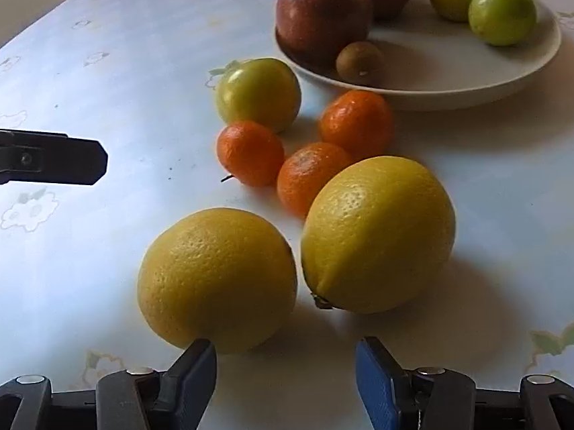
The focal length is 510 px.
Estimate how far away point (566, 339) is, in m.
0.181
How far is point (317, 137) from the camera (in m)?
0.287
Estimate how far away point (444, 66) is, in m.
0.308
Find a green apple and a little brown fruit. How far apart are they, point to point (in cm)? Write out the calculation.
Green apple: pixel (258, 93), depth ~ 26.7 cm
Little brown fruit: pixel (360, 60), depth ~ 29.2 cm
Offset in the image plane ~ 6.7 cm
Depth offset = 29.2 - 26.7 = 2.5 cm
Distance = sqrt(offset in the image plane**2 + depth offset**2) = sqrt(6.7**2 + 2.5**2) = 7.2 cm
